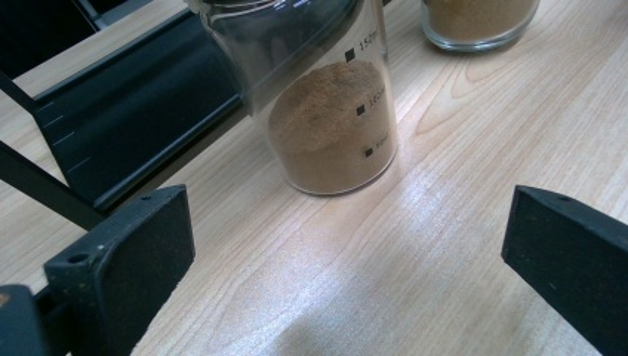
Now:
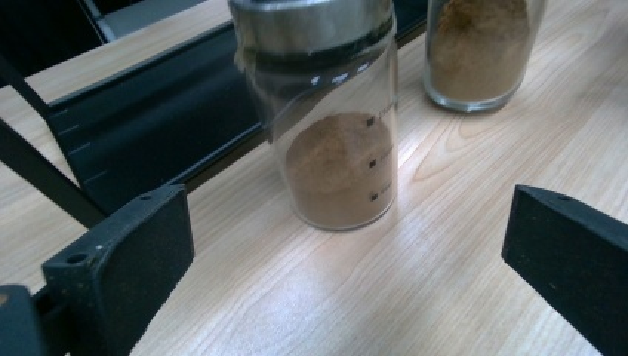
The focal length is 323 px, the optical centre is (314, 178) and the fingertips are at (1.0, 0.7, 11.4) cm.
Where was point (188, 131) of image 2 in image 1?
[172, 108]
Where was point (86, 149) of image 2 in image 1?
[70, 138]
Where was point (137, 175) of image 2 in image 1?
[119, 159]
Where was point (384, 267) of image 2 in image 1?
[386, 231]
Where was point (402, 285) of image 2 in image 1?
[407, 249]
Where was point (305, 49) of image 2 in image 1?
out of view
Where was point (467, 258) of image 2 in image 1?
[482, 213]
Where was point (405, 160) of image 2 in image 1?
[405, 113]
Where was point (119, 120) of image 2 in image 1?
[103, 106]
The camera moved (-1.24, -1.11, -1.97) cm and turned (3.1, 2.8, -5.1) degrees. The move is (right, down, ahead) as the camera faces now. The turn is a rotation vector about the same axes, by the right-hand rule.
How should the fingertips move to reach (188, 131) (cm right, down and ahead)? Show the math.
Same point in image 1: (172, 108)
Lens distortion: small
Without the rotation = (172, 108) rotated by (-3.1, -2.8, 5.1) degrees = (161, 112)
Parallax in x = 161 - 188 = -27 px
Pixels from centre = 161 - 314 = -153 px
Depth = (focal length · move right - pixels from centre · move ahead) / parallax = (323 · (-1.24) - (-153) · (-1.97)) / (-27) = (-400.52 - 301.41) / (-27) = -701.93 / (-27) = 26.0 cm
Right of the camera = (x - centre x) · depth / focal length = (188 - 314) · 26.0 / 323 = -10.1 cm
Down from the camera = (y - centre y) · depth / focal length = (131 - 178) · 26.0 / 323 = -3.8 cm
Offset = (right, down, depth) - fingertips = (-10.1, -3.8, 26.0) - (1.0, 0.7, 11.4) = (-11.1, -4.5, 14.6) cm
Would closing now pinch that exact spot? no
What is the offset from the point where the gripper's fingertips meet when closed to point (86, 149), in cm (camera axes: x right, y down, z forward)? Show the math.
Same point in image 1: (70, 138)
Lens distortion: small
Without the rotation = (70, 138) rotated by (-3.1, -2.8, 5.1) degrees = (50, 132)
Parallax in x = 50 - 86 = -36 px
Pixels from centre = 50 - 314 = -264 px
Depth = (focal length · move right - pixels from centre · move ahead) / parallax = (323 · (-1.24) - (-264) · (-1.97)) / (-36) = (-400.52 - 520.08) / (-36) = -920.6 / (-36) = 25.6 cm
Right of the camera ≈ -18.2 cm
Down from the camera ≈ -2.4 cm
Offset = (right, down, depth) - fingertips = (-18.2, -2.4, 25.6) - (1.0, 0.7, 11.4) = (-19.2, -3.1, 14.2) cm
Would closing now pinch that exact spot? no
